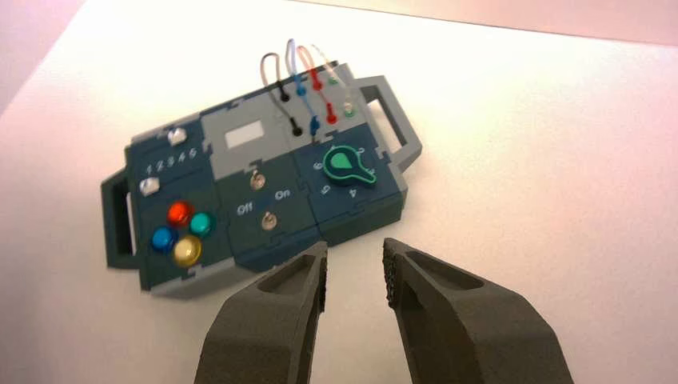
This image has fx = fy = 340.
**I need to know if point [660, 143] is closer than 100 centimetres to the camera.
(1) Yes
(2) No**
1

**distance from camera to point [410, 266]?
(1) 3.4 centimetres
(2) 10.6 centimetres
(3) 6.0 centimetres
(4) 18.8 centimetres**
2

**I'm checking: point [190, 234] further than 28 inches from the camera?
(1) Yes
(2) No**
2

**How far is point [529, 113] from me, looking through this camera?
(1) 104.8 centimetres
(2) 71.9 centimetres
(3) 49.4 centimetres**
3

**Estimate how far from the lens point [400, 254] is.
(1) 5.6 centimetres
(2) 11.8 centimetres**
2

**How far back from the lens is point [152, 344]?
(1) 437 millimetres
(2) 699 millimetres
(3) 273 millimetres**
1

